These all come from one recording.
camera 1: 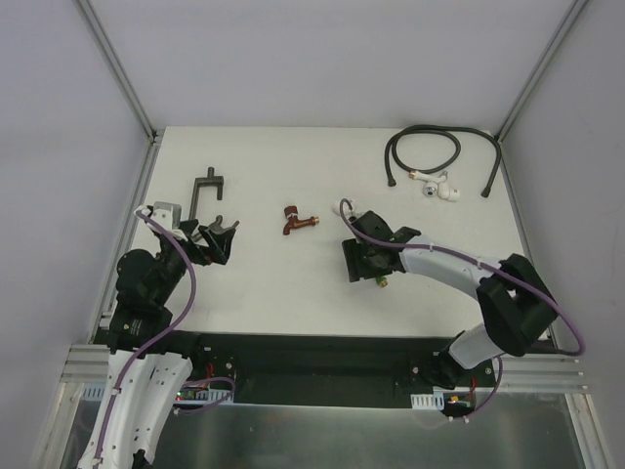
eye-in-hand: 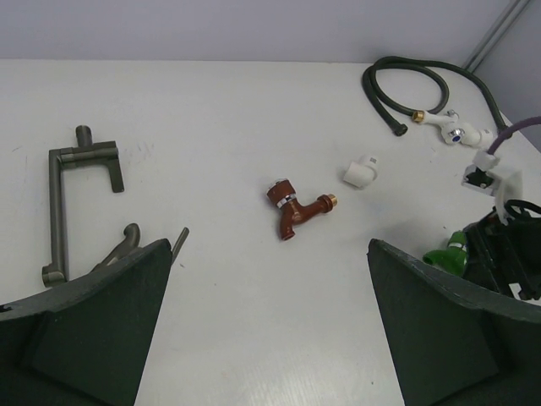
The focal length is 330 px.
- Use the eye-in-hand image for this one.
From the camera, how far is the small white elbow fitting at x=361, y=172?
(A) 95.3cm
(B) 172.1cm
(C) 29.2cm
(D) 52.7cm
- (D) 52.7cm
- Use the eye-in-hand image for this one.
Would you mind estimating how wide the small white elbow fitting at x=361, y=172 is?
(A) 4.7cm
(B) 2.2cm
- (A) 4.7cm
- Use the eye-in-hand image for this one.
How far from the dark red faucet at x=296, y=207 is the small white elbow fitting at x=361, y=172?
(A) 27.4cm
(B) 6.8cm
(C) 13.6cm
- (C) 13.6cm
